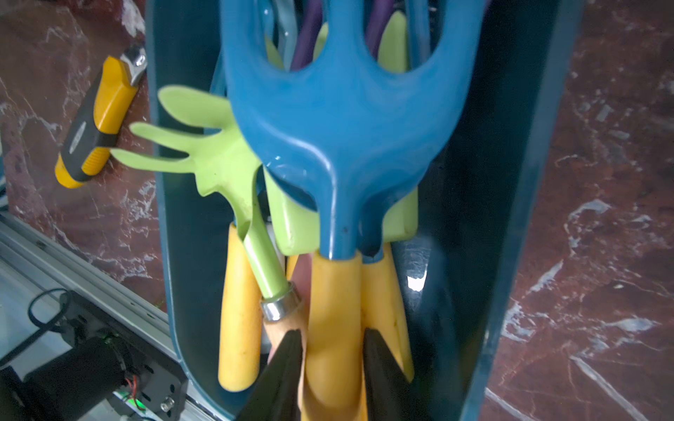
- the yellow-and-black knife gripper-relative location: left 204 mm, up 57 mm, forward 149 mm
